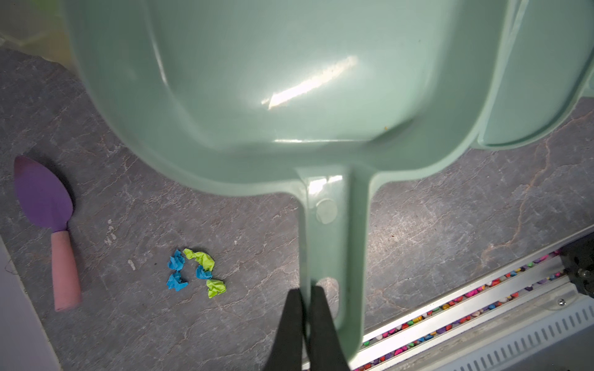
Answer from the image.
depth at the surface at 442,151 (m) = 0.08
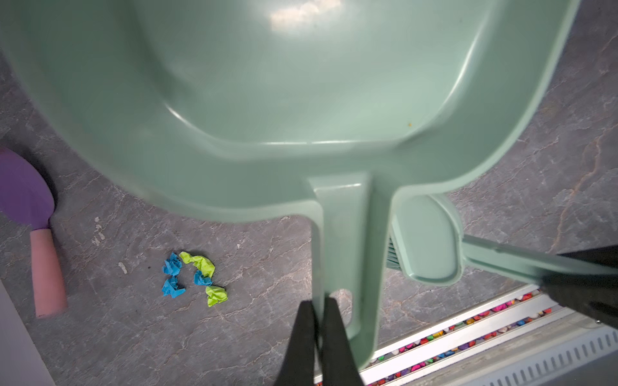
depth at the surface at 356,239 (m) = 0.09
